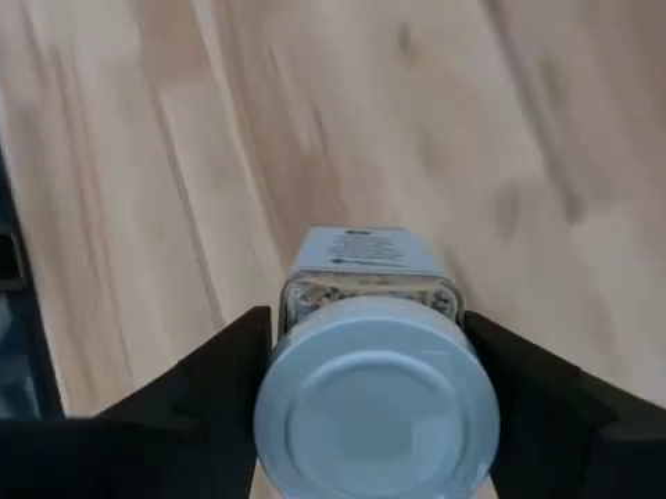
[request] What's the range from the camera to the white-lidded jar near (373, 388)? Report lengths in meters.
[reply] I'd say 0.080 meters.
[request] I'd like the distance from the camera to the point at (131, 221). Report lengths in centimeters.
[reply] It's about 32.0 centimeters away.
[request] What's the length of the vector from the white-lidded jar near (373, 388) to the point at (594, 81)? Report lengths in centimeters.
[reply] 26.5 centimeters or so.
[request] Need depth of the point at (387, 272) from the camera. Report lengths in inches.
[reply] Roughly 4.3 inches.
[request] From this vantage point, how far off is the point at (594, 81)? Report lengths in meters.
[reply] 0.264 meters.
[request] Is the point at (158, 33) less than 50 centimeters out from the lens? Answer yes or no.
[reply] Yes
